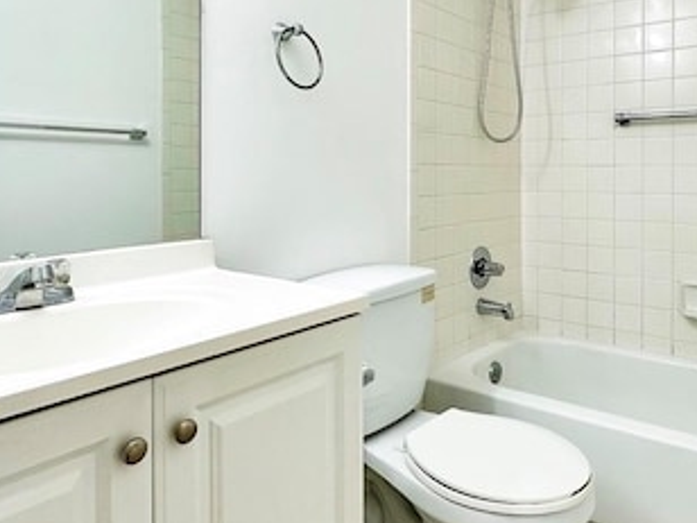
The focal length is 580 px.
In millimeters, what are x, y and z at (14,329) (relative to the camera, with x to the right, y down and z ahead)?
(-500, 90, 980)

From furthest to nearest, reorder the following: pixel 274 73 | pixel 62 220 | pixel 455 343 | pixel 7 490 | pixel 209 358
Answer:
pixel 455 343 → pixel 274 73 → pixel 62 220 → pixel 209 358 → pixel 7 490

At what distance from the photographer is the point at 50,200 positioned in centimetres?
115

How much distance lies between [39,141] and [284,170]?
1.80 ft

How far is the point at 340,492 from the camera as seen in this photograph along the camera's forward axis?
3.38ft

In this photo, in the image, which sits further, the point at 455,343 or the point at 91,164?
the point at 455,343

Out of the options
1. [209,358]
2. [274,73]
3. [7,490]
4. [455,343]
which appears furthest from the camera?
[455,343]

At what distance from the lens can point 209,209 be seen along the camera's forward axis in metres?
1.35

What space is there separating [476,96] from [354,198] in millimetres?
750

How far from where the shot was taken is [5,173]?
3.60 ft

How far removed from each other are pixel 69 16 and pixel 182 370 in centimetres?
78

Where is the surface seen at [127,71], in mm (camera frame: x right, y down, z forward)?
(-450, -407, 1219)

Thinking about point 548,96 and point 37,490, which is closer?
point 37,490

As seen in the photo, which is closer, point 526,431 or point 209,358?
point 209,358

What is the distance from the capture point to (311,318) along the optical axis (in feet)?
3.06

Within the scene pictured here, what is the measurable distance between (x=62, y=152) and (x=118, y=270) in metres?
0.25

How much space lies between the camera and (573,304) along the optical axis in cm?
230

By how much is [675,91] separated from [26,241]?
202cm

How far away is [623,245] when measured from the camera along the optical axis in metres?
2.13

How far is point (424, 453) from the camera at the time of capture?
53.4 inches

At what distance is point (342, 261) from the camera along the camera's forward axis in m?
1.68

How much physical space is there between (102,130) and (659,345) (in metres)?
1.96

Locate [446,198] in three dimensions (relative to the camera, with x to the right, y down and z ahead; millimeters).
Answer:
(361, -238, 1999)
